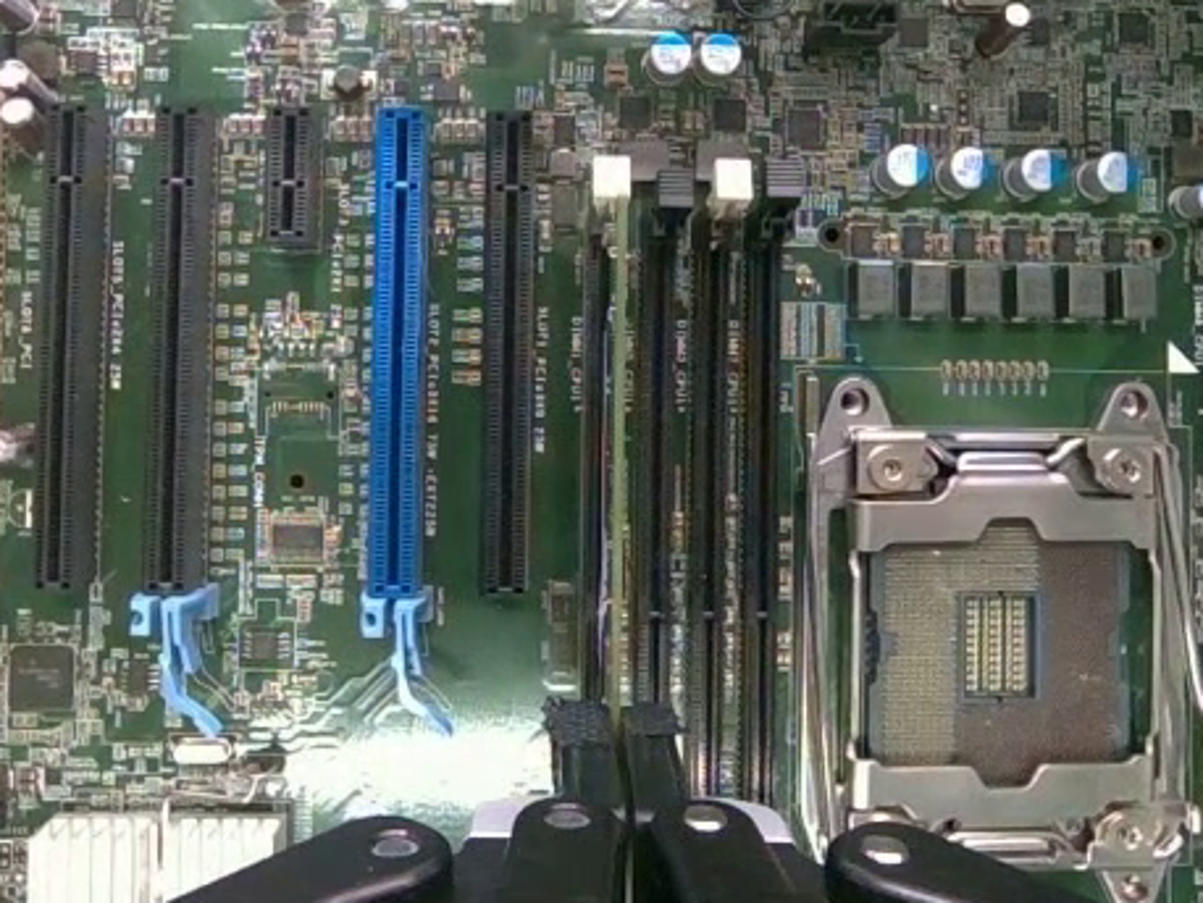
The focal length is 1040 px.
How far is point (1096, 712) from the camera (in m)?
0.198
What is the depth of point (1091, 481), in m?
0.198
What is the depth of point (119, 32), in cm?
19.9
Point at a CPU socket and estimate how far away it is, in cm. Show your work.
Location: (999, 639)
Edge pixels: (799, 640), (1198, 648)
Size in pixels = √((1198 − 799)² + (648 − 640)²) = 399 px
Actual size ≈ 7.9 cm
Distance = focal length × actual size ÷ size in pixels = 1040 × 7.9 ÷ 399 = 20.6 cm
